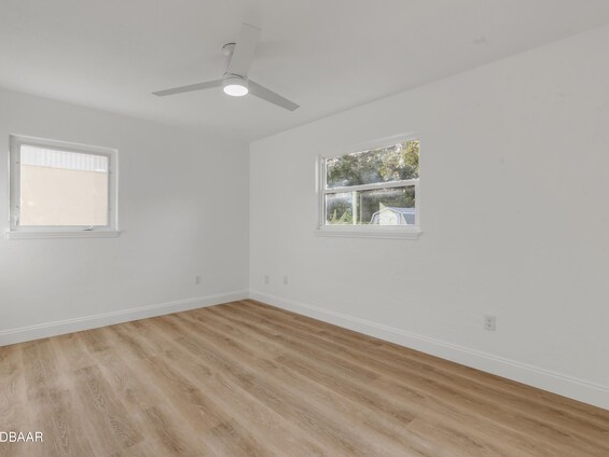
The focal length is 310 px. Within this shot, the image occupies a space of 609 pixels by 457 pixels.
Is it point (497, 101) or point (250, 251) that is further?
point (250, 251)

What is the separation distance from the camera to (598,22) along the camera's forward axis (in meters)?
2.00

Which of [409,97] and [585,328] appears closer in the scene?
[585,328]

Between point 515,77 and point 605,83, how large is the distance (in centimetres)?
53

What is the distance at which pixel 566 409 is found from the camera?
6.68 feet

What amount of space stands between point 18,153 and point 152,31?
221 cm

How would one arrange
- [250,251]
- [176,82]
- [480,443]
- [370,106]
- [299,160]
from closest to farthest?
[480,443] < [176,82] < [370,106] < [299,160] < [250,251]

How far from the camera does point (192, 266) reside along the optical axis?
4.35 metres

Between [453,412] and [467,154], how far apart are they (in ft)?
6.44

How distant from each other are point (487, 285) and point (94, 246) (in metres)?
4.03

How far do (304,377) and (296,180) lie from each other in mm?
2542

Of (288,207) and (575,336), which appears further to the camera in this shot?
(288,207)

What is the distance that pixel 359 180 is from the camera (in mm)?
3595

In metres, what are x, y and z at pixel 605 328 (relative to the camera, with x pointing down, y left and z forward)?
(0.65, -1.96, 2.06)

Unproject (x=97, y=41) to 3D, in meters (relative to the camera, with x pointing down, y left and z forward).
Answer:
(-1.32, 1.46, 2.18)

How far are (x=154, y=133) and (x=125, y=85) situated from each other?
111 cm

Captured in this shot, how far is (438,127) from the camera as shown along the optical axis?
2.83 meters

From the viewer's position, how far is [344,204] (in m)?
3.75

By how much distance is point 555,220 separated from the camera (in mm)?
2225

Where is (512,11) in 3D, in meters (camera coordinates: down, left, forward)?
(-1.31, -1.25, 1.89)

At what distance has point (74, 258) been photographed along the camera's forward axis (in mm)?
3407

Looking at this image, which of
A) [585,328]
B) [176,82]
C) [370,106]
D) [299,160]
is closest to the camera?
[585,328]

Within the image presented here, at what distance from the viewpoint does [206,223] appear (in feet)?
14.7
